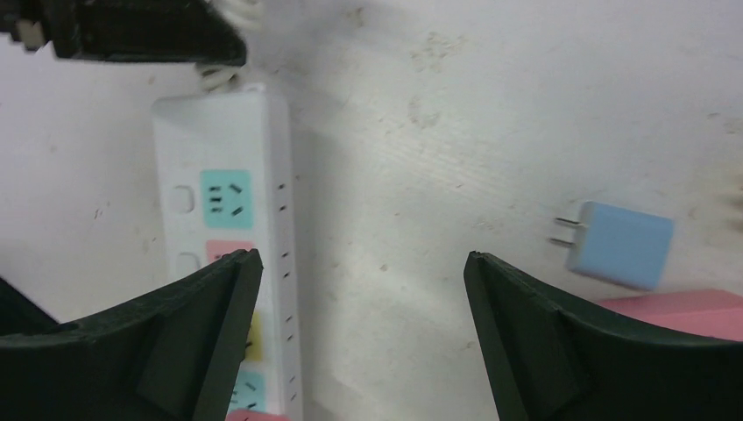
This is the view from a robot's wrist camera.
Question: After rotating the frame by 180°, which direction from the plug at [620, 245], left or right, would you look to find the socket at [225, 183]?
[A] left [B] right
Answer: [B] right

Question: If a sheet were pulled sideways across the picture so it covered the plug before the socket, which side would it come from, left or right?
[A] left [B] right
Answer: [B] right

